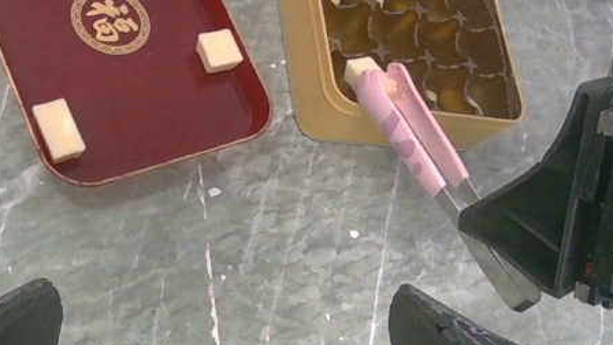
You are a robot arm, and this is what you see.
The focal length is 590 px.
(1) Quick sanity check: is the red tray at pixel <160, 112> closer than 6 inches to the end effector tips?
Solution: no
